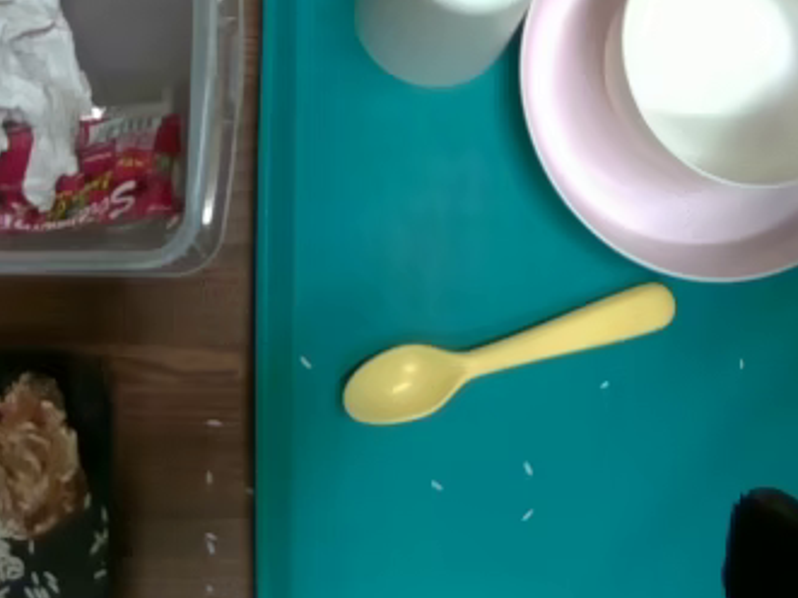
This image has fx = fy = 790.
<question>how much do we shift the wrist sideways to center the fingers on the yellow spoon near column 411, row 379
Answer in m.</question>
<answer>0.024 metres to the right</answer>
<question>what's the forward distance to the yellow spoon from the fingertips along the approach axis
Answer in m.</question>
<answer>0.217 metres</answer>
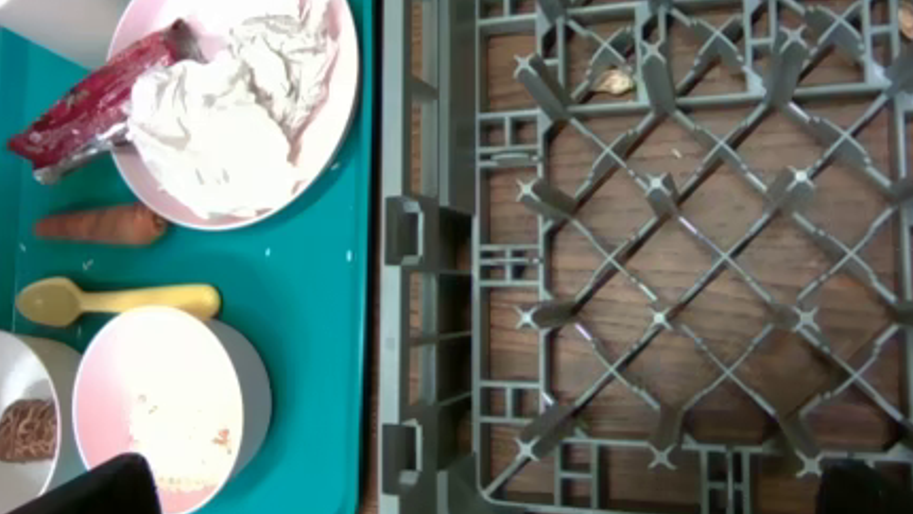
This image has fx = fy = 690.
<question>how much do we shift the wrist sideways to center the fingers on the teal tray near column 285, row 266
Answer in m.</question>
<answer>0.123 metres to the left</answer>
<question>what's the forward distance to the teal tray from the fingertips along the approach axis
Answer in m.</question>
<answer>0.303 metres</answer>
